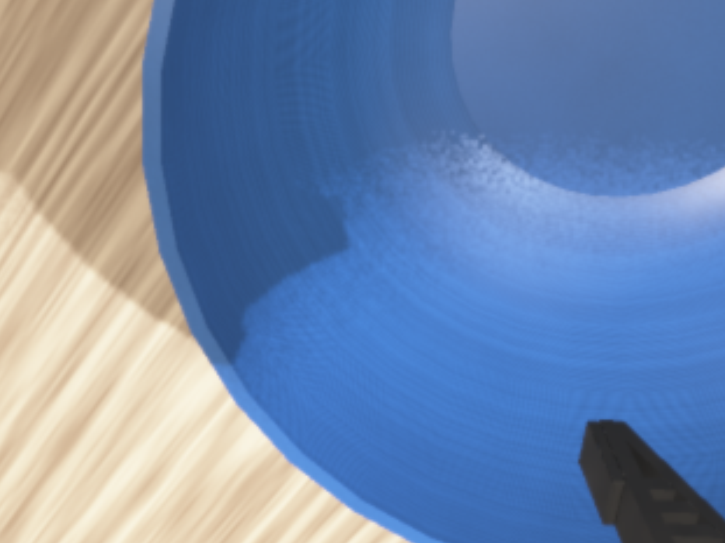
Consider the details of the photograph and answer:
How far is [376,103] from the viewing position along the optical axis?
0.243 m

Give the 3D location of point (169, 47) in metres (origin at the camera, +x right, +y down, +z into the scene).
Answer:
(-0.029, -0.034, 0.180)

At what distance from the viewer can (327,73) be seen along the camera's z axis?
233 mm

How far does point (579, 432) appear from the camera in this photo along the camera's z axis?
252 mm

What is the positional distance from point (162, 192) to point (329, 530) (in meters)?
0.145

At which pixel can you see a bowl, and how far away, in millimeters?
[590, 129], 254 millimeters

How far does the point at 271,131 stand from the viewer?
0.735ft

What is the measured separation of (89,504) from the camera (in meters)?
0.302

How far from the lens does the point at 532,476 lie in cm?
24.4

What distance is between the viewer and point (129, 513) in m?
0.304

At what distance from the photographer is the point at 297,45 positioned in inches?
8.80

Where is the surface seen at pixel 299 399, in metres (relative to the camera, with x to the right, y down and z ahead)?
(-0.012, 0.024, 0.221)
